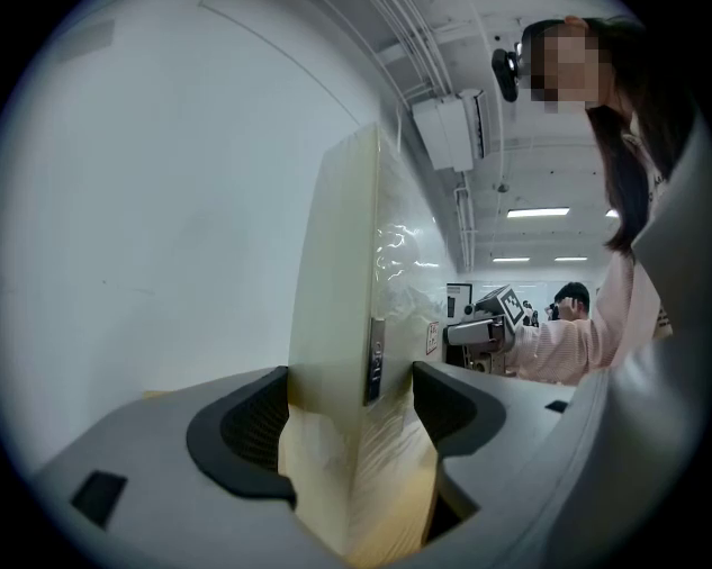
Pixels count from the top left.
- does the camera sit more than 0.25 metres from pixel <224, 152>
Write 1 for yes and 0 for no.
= 1
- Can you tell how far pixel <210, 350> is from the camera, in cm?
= 34.7
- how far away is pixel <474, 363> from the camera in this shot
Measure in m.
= 0.244
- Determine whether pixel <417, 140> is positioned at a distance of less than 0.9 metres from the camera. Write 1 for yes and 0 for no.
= 0
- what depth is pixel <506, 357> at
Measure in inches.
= 8.1
